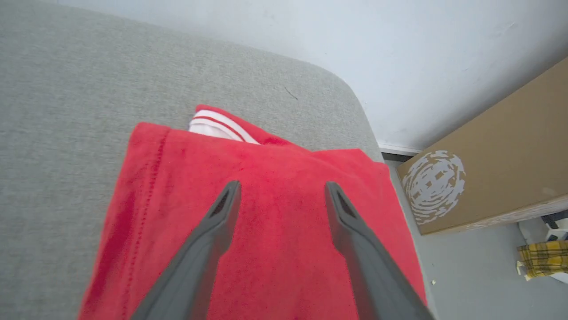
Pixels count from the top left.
What's the camera's distance to the spot at pixel (342, 145)?
(A) 118 mm (B) 560 mm (C) 1220 mm (D) 257 mm

(D)

From where the camera stands, is the spot at pixel (273, 237) or the spot at pixel (61, 93) closer?
(A) the spot at pixel (273, 237) (B) the spot at pixel (61, 93)

(A)

Is the separation between the spot at pixel (302, 121) and the camera under 100 mm?
(A) Yes (B) No

(B)

Quick one: depth of the spot at pixel (248, 34)?
(A) 103 mm (B) 752 mm (C) 388 mm (D) 200 mm

(C)

If I drew a straight line from the spot at pixel (47, 95) to the spot at pixel (61, 93), how long would it be?

8 mm

what is distance of the spot at pixel (47, 95) to the camera
(A) 108 mm (B) 160 mm

(B)

Range to the spot at pixel (287, 26)?
(A) 190 mm (B) 755 mm (C) 1505 mm (D) 379 mm

(D)

